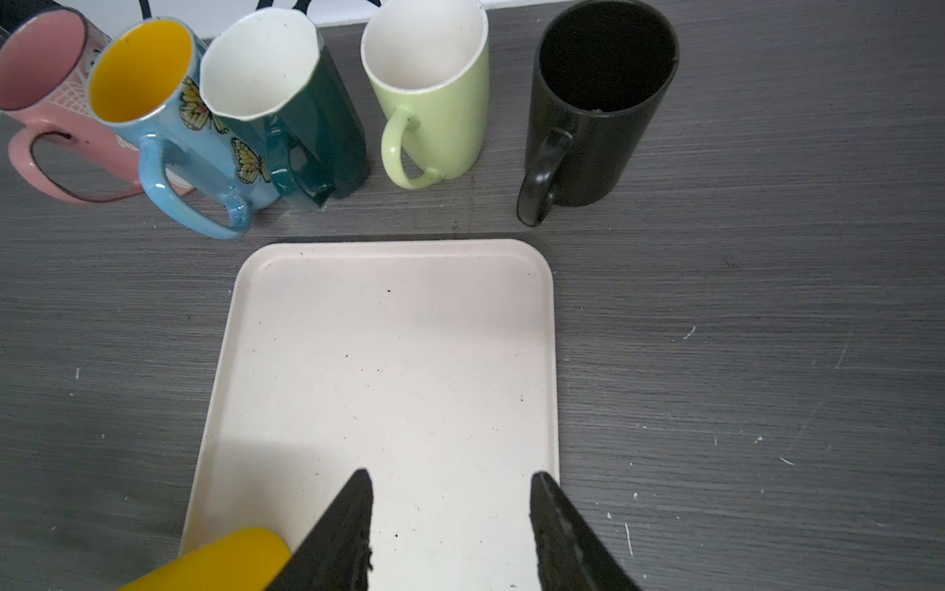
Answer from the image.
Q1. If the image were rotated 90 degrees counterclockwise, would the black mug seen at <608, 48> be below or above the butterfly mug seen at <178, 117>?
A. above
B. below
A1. A

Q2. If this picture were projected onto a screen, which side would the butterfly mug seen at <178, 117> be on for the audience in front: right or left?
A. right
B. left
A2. B

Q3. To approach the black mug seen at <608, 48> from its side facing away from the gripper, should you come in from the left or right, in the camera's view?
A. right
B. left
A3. A

